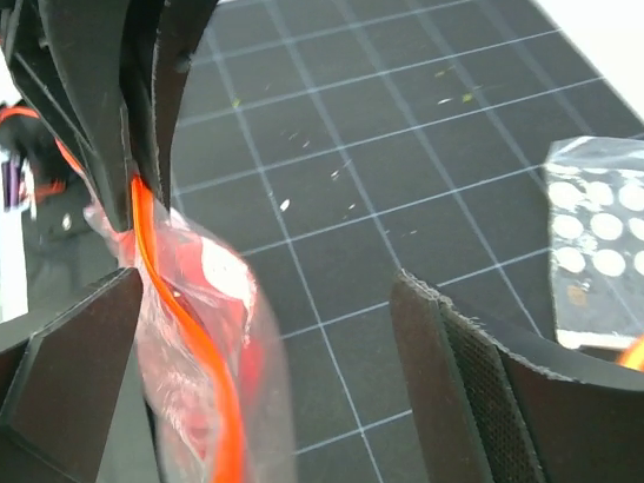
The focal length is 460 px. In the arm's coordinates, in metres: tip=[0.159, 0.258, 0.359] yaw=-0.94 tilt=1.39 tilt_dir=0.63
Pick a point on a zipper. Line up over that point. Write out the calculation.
Zipper: at (201, 350)
Spot straight below the gripper: (265, 418)
Offset right in the image: about -0.023 m
Offset up in the image: about -0.013 m, after correcting for the viewing angle (in raw pixels, the point is above the landing spot)
Image right, in the arm's axes = (cos(yaw), sin(yaw)) = (cos(-0.94), sin(-0.94)) = (0.590, -0.808)
Image up, in the arm's axes = (-sin(yaw), cos(yaw)) = (0.808, 0.590)
Move = offset right * image right + offset up * image up = -0.023 * (0.590, -0.808) + (-0.013) * (0.808, 0.590) = (-0.024, 0.011) m
New position = tip + move = (0.159, 0.258) + (-0.024, 0.011) = (0.135, 0.269) m
Length of the move = sqrt((-0.024)^2 + 0.011^2) = 0.026 m
Lined up before moving (within 0.02 m)? 0.026 >= 0.02, so no
